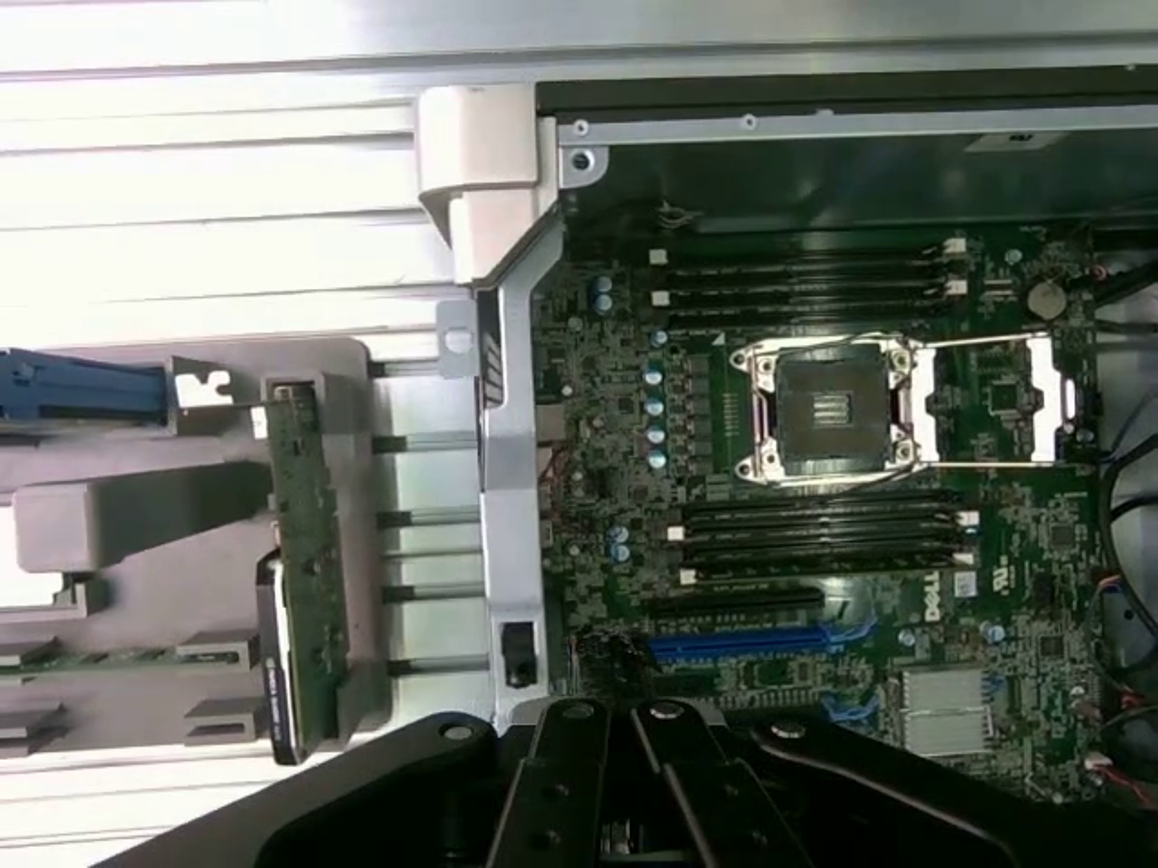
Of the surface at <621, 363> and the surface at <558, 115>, the surface at <621, 363> is lower.
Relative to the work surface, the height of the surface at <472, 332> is 0.151 m.
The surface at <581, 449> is 0.017 m above the work surface.
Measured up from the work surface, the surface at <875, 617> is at 0.017 m.
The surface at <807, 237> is 0.018 m above the work surface.
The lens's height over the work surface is 0.376 m.
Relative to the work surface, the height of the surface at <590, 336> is 0.017 m.
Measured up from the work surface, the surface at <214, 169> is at 0.000 m.
